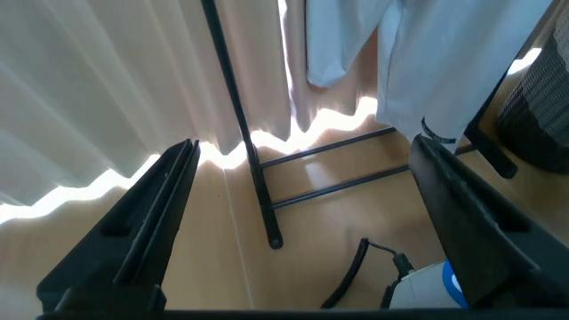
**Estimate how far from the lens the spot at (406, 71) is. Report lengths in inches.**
25.7

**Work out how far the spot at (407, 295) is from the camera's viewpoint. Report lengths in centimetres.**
51.9

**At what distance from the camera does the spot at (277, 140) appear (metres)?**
0.991

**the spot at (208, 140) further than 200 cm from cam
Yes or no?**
no

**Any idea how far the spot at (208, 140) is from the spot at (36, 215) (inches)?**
25.0

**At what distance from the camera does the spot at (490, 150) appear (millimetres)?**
915

